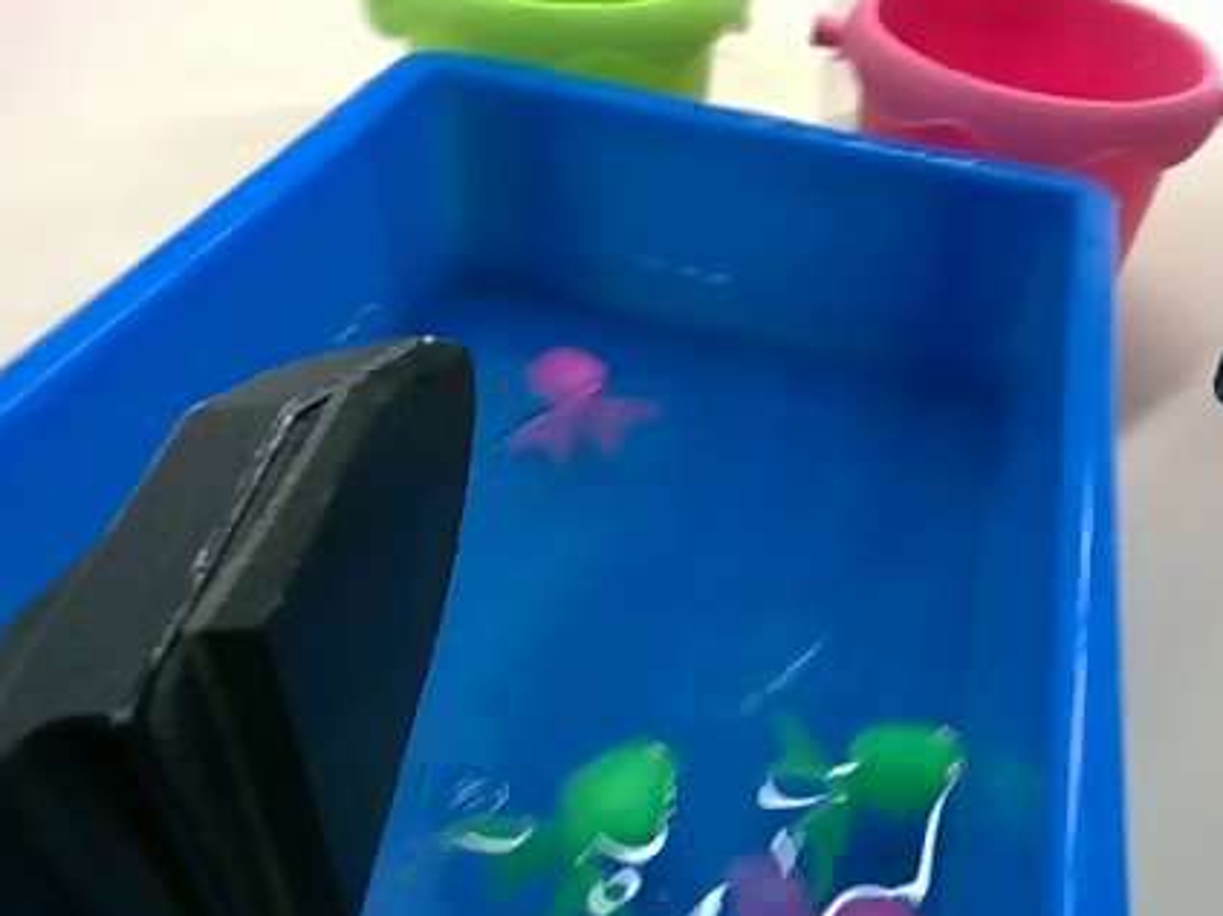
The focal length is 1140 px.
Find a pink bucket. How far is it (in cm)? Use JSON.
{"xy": [1065, 56], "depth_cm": 38.1}
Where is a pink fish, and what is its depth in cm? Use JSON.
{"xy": [565, 379], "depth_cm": 31.2}
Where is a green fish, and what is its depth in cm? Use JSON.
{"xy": [617, 807], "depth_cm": 19.8}
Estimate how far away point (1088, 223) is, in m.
0.28
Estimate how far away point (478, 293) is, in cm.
33.3
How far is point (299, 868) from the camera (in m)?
0.07
